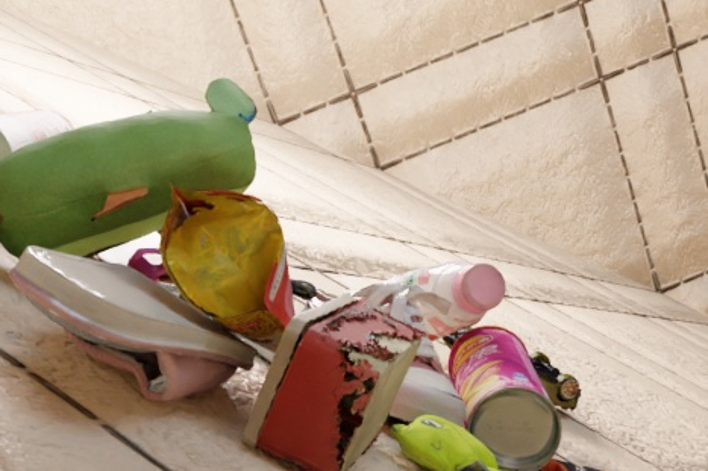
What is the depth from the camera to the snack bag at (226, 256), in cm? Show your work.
Edge pixels: (243, 193), (243, 337)
Real size across the line of sight ≈ 9.4 cm
Size in pixels = 337 - 193 = 144 px
Focal length ≈ 1390 px
Distance = focal length × real size / size in pixels = 1390 × 9.4 / 144 = 90.7 cm
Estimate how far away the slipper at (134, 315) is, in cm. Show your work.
Edge pixels: (25, 250), (220, 386)
Real size across the line of sight ≈ 14.3 cm
Size in pixels = √((220 - 25)² + (386 - 250)²) = 238 px
Distance = focal length × real size / size in pixels = 1390 × 14.3 / 238 = 83.5 cm
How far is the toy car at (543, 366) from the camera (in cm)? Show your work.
Edge pixels: (454, 333), (579, 400)
Real size across the line of sight ≈ 13.6 cm
Size in pixels = √((579 - 454)² + (400 - 333)²) = 142 px
Distance = focal length × real size / size in pixels = 1390 × 13.6 / 142 = 133.1 cm
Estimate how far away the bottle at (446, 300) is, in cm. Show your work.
Edge pixels: (388, 312), (506, 288)
Real size across the line of sight ≈ 10.5 cm
Size in pixels = √((506 - 388)² + (312 - 288)²) = 120 px
Distance = focal length × real size / size in pixels = 1390 × 10.5 / 120 = 121.6 cm
